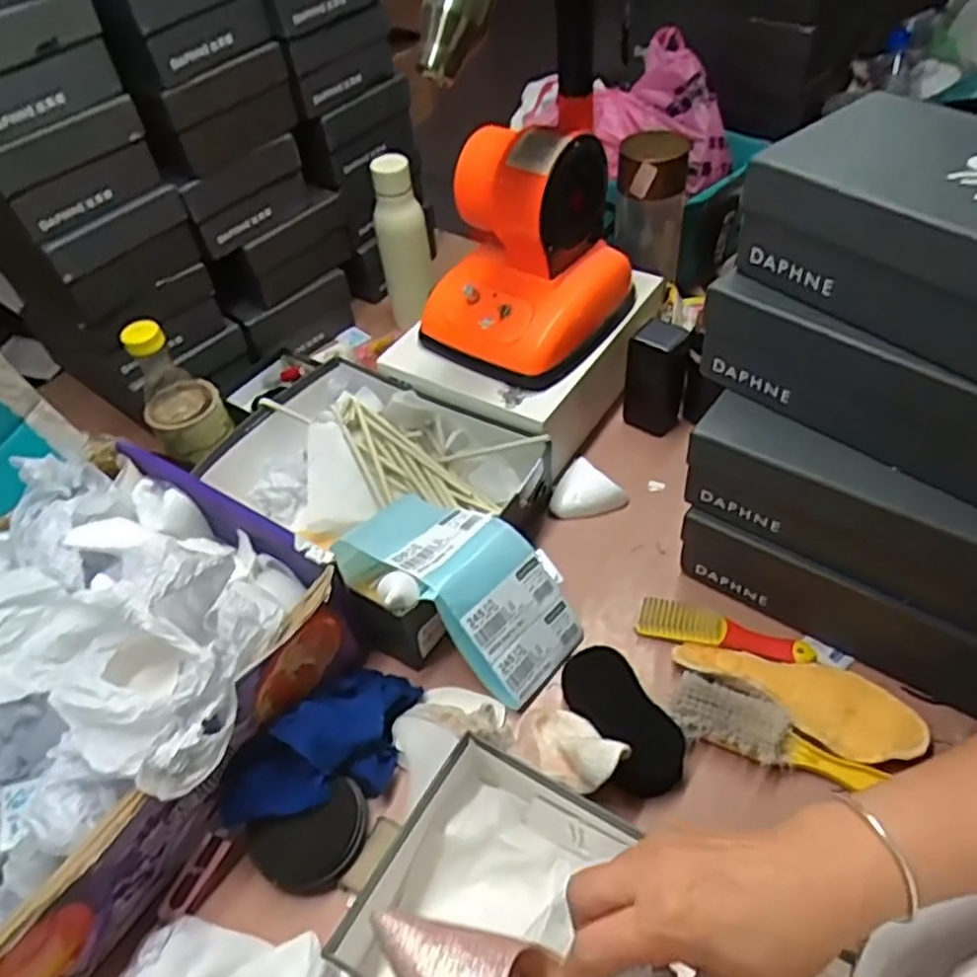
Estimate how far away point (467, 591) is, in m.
0.65
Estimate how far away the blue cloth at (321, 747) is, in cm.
62.2
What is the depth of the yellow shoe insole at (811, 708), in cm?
65.3
